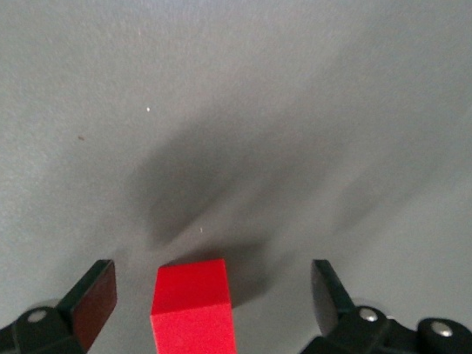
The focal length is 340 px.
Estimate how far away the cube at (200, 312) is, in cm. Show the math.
Real size ≈ 3.3 cm
Edges: (151, 318), (231, 309)
Size in the image = √((231 − 151)² + (318 − 309)²) = 81 px
Distance from the camera = focal length × real size / size in the image = 340 × 3.3 / 81 = 13.9 cm
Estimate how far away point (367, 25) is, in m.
0.158
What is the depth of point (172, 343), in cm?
14.0
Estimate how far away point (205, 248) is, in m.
0.178
